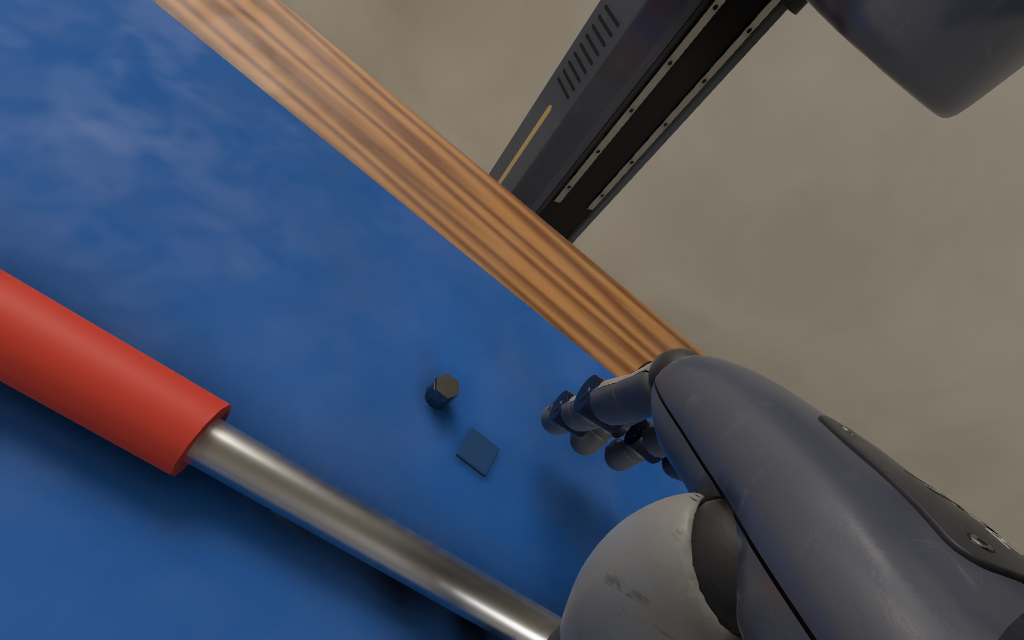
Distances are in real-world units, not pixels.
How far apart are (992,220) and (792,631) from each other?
1.62m

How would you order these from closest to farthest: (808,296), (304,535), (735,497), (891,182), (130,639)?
(735,497)
(130,639)
(304,535)
(891,182)
(808,296)

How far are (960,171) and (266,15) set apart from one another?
1.48 m

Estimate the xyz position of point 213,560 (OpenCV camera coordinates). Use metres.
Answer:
(-0.091, 0.073, 0.151)

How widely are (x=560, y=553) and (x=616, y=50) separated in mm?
489

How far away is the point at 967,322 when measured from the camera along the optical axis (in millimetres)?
1349

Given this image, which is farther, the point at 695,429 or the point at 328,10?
the point at 328,10

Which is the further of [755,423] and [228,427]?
[228,427]

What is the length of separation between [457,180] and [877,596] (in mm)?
317

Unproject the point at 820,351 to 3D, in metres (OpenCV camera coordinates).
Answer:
(0.972, 0.099, 1.562)

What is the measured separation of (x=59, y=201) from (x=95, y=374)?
89 mm

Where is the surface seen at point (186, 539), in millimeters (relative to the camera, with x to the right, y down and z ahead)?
(-99, 66, 150)

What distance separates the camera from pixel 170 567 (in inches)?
5.70

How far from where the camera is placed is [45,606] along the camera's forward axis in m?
0.13

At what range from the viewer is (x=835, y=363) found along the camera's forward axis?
5.137ft

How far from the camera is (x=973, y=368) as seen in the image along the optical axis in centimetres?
141.2

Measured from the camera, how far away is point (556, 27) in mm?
1320

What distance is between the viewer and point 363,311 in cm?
22.7

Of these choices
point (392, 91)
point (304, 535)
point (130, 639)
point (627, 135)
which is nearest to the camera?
point (130, 639)

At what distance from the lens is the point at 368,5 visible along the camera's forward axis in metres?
1.48

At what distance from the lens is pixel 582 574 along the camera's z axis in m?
0.10

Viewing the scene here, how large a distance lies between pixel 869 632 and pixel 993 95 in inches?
59.40
